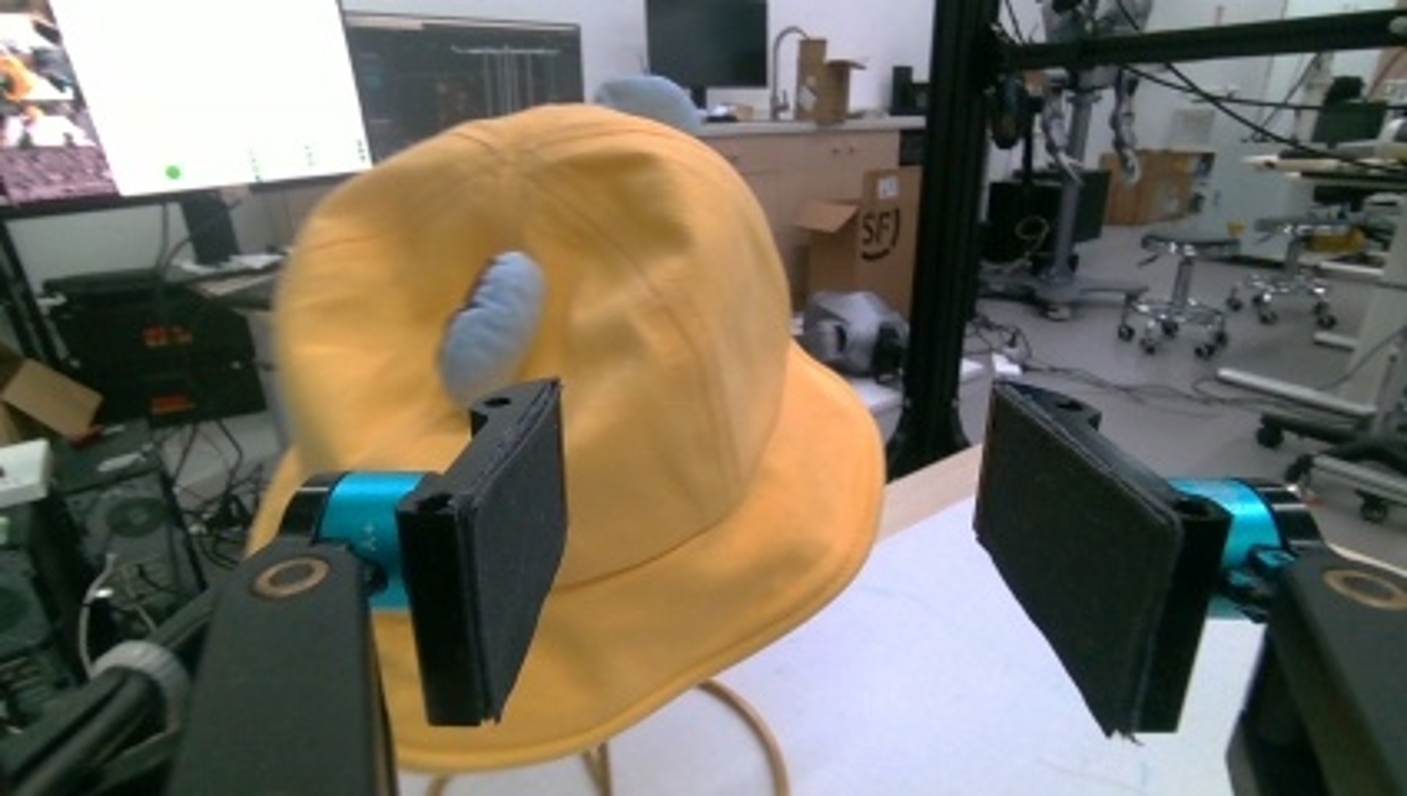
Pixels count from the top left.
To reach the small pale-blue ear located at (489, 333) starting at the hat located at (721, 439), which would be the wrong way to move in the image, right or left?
right
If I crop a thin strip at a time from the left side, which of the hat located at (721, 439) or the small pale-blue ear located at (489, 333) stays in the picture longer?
the hat
